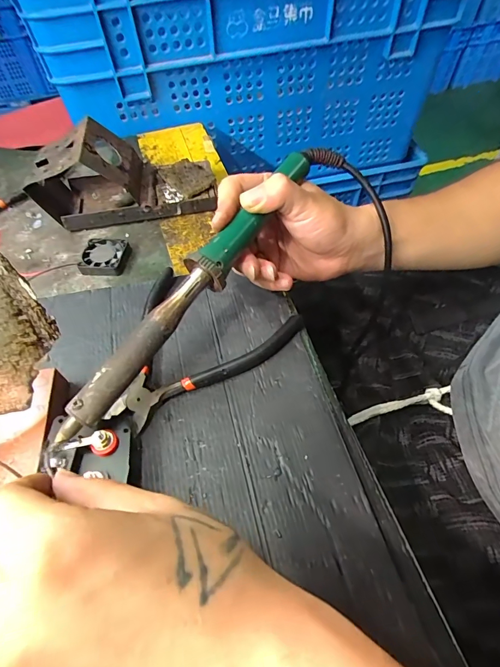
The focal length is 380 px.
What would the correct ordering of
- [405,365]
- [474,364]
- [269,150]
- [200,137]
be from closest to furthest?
[474,364]
[405,365]
[200,137]
[269,150]

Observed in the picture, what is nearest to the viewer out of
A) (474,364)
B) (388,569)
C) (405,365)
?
(388,569)

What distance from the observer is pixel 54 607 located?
0.104 m

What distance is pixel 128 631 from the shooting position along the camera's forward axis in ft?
0.349

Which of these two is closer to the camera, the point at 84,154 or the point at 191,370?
the point at 191,370

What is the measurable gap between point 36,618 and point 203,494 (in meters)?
0.135

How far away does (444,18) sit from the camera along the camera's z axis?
1.631ft

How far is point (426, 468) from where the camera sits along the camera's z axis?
370 millimetres

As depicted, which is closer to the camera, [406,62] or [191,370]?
[191,370]

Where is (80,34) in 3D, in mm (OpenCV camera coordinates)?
(-191, -338, 424)

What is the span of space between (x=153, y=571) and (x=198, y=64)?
0.552m

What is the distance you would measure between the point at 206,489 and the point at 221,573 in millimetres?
113

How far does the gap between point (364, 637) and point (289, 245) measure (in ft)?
0.857

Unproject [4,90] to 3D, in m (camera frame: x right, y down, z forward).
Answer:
(-0.971, -0.962, 1.484)

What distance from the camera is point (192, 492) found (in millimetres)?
234

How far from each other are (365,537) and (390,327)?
0.287 meters

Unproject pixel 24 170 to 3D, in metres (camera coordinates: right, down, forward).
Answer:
(-0.278, -0.202, 0.463)

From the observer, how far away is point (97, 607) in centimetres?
10.6

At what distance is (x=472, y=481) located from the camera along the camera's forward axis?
34.1 centimetres

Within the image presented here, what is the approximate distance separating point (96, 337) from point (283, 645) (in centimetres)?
25.2

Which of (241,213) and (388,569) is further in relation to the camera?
(241,213)

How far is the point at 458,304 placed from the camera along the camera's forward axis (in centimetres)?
44.2

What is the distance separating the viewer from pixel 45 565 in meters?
0.107
